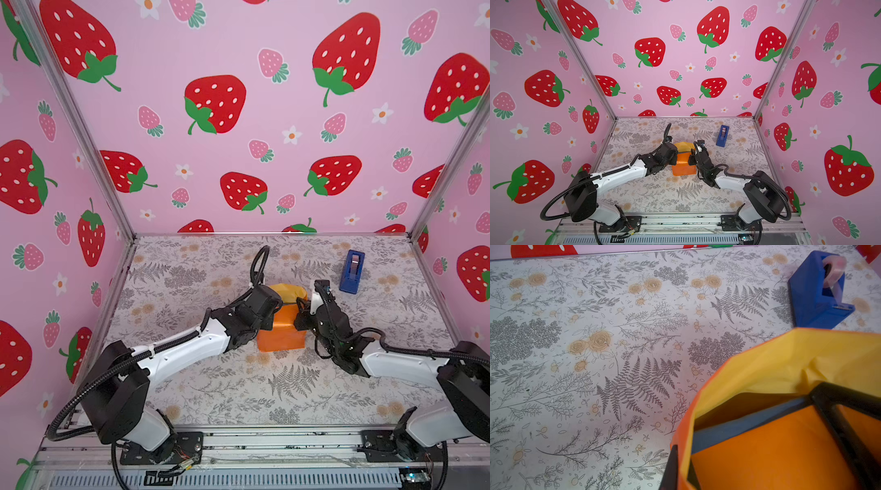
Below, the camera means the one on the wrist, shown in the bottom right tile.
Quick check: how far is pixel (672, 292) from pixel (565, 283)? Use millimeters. 234
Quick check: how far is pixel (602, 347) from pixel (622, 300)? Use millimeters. 110
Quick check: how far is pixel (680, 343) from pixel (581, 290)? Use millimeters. 243
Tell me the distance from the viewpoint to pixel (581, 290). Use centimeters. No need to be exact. 30
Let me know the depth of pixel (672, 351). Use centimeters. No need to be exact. 26
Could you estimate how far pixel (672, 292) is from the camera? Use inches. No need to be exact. 12
